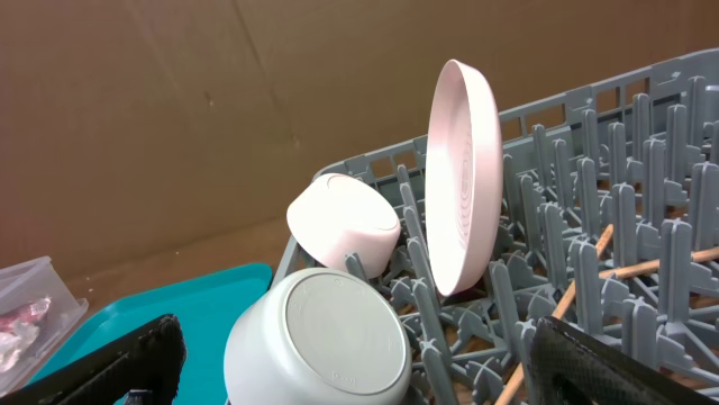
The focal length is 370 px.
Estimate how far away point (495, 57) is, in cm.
52.8
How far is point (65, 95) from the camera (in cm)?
58.7
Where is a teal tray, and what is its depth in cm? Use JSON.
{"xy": [208, 299], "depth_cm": 48.9}
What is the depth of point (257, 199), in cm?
65.2
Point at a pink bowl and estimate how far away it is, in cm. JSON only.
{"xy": [473, 111], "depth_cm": 22.3}
